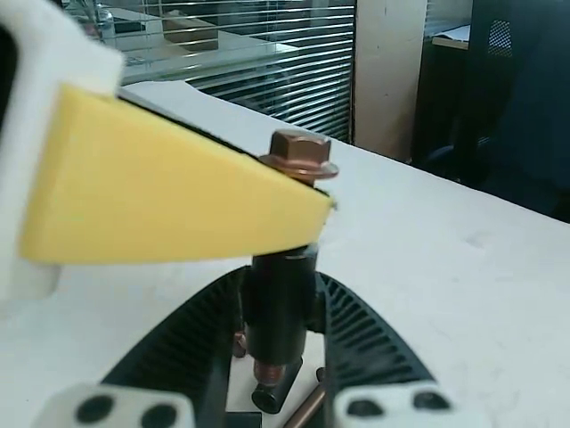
The black sleeve at (x=280, y=311) appears at a camera distance of 122mm.
From the viewpoint of this photo, point (x=440, y=183) is 443mm away.
Point (x=297, y=266) is at a depth of 117mm.
